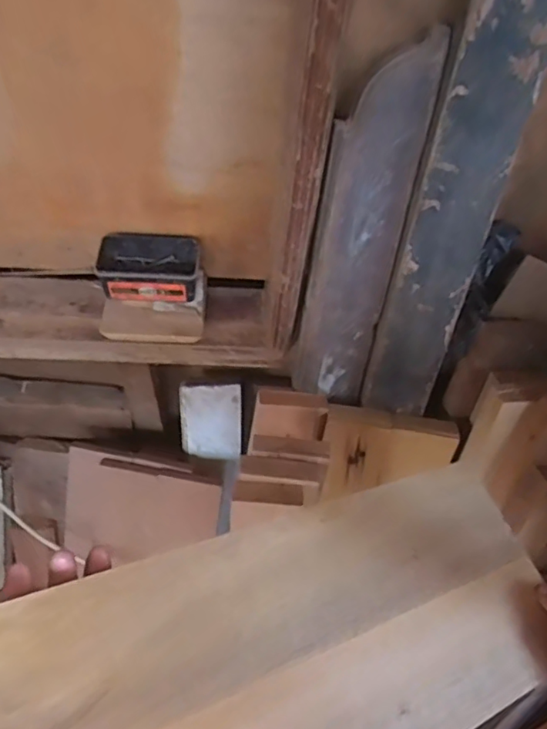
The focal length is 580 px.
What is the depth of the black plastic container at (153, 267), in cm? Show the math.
Endpoints: (95, 264), (197, 271)
True size ~ 14.9 cm
Size in the image = sqrt((197 - 95)**2 + (271 - 264)**2) = 102 px
Depth = focal length * true size / size in the image = 580 * 14.9 / 102 = 84.7 cm
